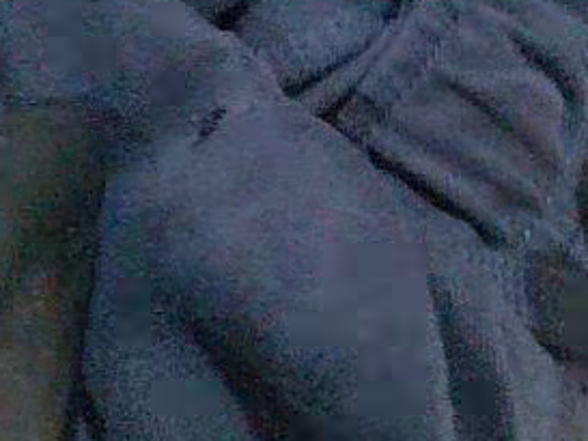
Question: what is distance of pixel (272, 72) to the camera
In millimetres, please. Answer in a sentence.
Answer: The distance from the camera to pixel (272, 72) is 118 mm.

Question: quick check: pixel (98, 224) or pixel (436, 130) closer to cam? Answer in a sentence.
Answer: Depth-wise, of pixel (98, 224) and pixel (436, 130), the nearer is pixel (98, 224).

Question: Depth reading at pixel (59, 67) (millimetres)? Answer in a sentence.
Answer: By my estimate, pixel (59, 67) is 102 mm from the camera.

